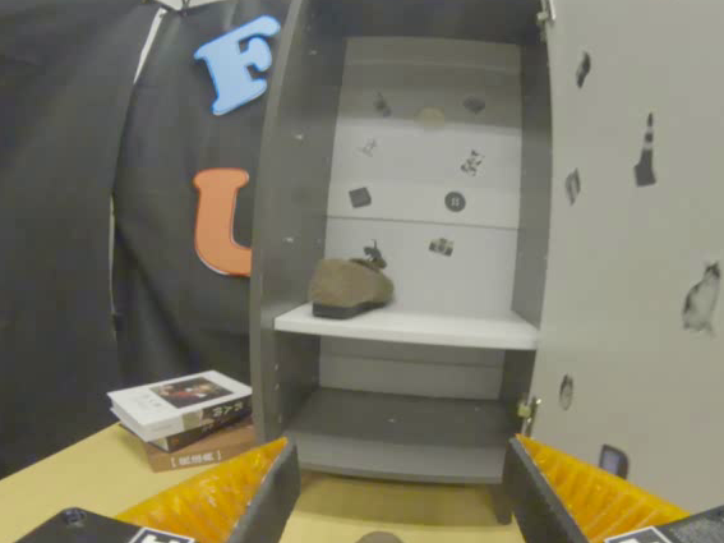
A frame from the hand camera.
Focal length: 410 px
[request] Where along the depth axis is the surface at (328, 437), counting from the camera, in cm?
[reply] Close to 58.8 cm.
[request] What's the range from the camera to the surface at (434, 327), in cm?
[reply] Approximately 53.3 cm.
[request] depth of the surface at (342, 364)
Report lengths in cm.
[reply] Roughly 77.8 cm.
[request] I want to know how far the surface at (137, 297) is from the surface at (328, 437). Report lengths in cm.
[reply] Around 74.7 cm, point to point.
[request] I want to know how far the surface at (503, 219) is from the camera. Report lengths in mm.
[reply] Roughly 708 mm from the viewpoint.
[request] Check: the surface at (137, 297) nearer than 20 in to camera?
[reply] no
